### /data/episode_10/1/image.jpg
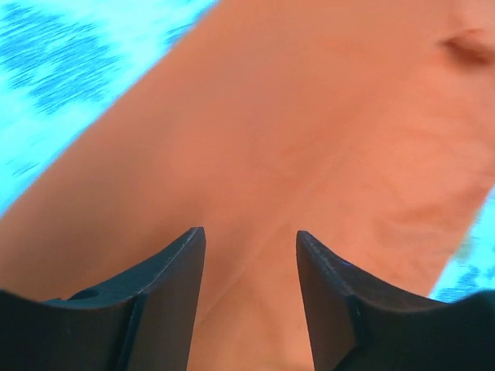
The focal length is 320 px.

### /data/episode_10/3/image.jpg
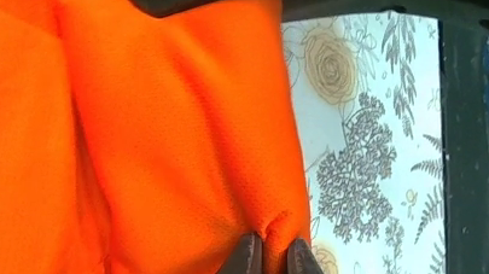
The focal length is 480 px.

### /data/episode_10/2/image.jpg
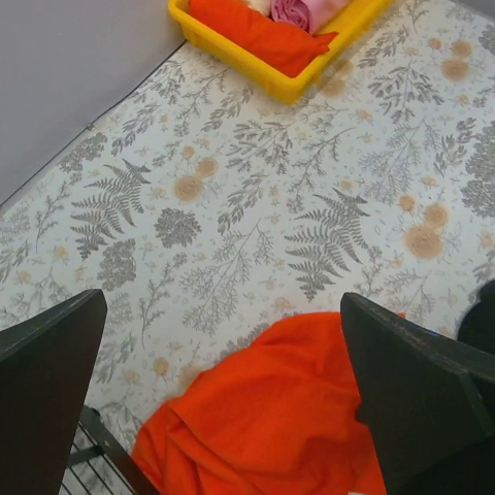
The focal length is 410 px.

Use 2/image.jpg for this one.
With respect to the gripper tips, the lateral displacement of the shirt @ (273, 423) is 5.1 centimeters to the right.
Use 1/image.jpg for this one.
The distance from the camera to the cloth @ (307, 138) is 23.9 centimeters.
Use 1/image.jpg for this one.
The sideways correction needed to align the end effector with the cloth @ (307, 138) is 4.2 centimeters to the right.
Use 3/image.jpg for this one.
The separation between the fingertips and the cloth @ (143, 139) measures 5.2 centimeters.
